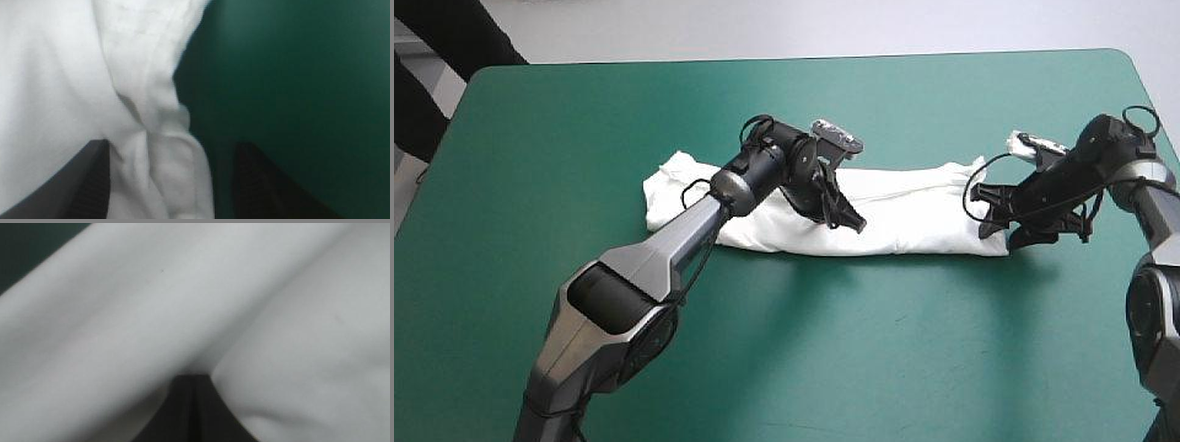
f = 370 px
From the wrist cam's point of view, where is the T-shirt @ 20,57 relative to the gripper's aim, horizontally and vertically?

Left by 0.047 m, then up by 0.036 m

How far forward until the jaws are level with the T-shirt @ 20,57?

About 0.006 m

